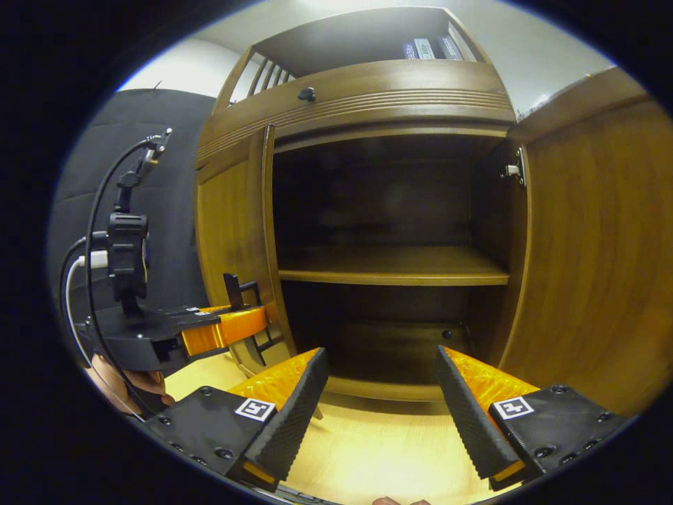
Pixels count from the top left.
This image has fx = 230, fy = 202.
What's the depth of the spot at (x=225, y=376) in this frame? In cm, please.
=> 52.3 cm
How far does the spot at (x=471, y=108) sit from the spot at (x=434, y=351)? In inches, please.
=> 22.5 in
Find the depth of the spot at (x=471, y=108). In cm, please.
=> 18.9 cm
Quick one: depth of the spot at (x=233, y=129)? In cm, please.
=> 31.8 cm
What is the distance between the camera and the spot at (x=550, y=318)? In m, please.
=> 0.129 m
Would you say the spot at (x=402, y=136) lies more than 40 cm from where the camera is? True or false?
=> false
